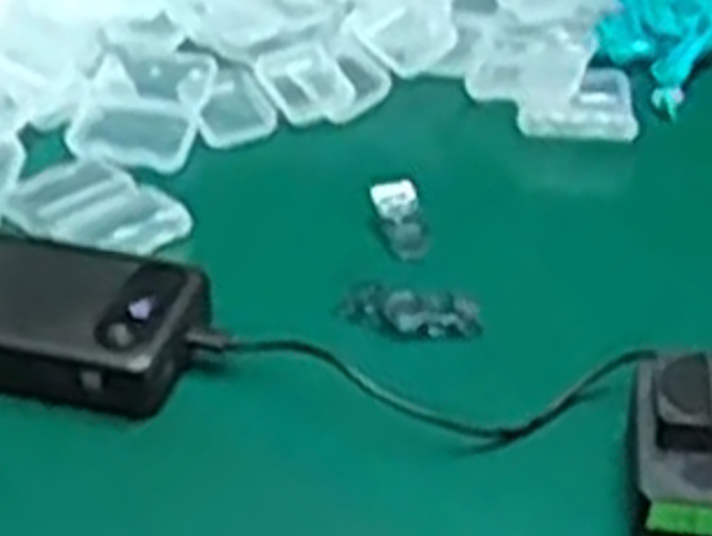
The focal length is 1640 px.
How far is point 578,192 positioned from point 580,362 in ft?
0.307

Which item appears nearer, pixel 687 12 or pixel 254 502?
pixel 254 502

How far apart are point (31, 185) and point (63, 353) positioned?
0.495ft

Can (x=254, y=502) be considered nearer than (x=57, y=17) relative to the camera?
Yes

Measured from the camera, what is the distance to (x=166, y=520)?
1.858ft

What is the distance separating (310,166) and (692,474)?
0.286m

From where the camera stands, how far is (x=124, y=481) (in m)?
0.583

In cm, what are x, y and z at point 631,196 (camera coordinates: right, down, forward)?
(13.6, -3.5, 81.1)

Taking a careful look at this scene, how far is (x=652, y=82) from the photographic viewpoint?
84.1cm

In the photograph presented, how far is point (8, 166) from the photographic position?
760 mm

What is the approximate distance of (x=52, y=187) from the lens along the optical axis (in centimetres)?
74.9

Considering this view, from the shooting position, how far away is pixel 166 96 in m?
0.802

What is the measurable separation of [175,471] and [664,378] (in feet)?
0.583

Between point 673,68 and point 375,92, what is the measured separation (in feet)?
0.517

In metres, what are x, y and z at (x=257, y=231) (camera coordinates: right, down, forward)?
(-0.043, -0.016, 0.727)

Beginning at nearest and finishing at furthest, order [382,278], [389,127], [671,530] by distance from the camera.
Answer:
[671,530], [382,278], [389,127]

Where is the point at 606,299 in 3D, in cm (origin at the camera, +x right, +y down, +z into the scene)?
(12.8, 1.6, 83.7)

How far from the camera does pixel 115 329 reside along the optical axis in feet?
2.052

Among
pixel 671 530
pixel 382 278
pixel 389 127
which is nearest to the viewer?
pixel 671 530

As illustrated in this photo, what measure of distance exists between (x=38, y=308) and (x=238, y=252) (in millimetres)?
108

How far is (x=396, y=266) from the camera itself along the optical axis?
0.699 m

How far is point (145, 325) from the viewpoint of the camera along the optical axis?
633mm
